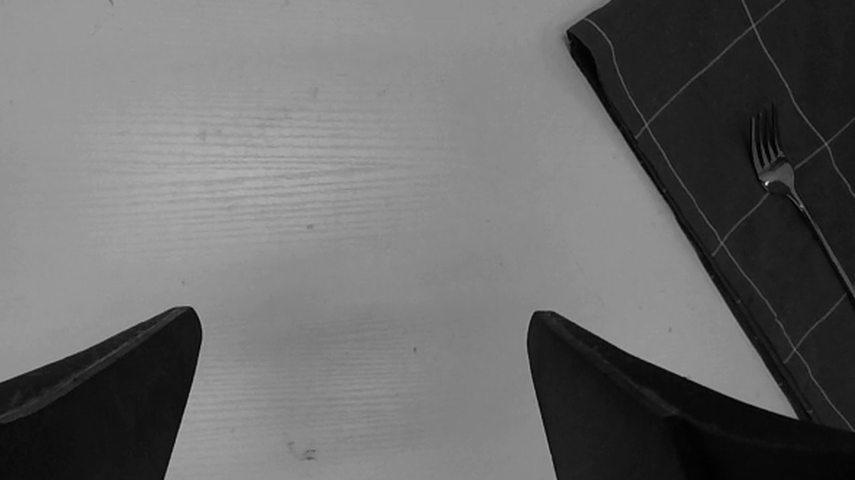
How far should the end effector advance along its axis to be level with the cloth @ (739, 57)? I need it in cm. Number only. 23.0
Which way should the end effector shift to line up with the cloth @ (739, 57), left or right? right
